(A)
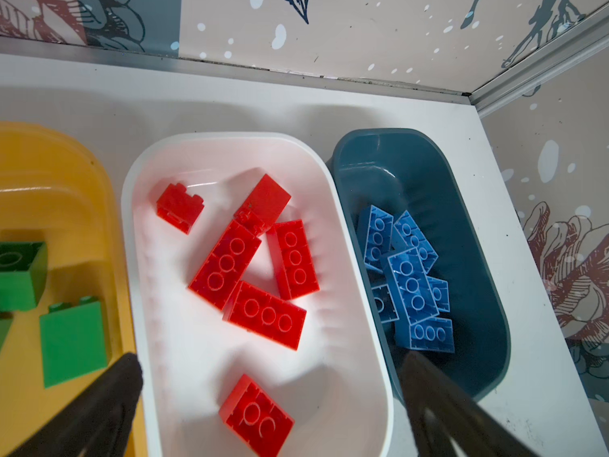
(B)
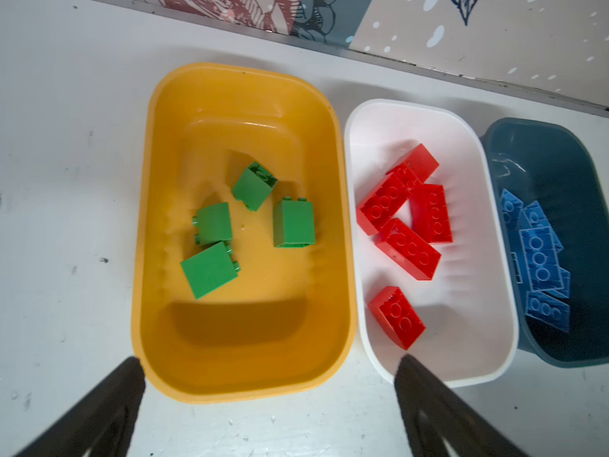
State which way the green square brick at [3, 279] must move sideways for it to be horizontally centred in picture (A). right
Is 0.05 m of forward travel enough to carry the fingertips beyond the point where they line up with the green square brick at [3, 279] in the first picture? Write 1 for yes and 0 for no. 0
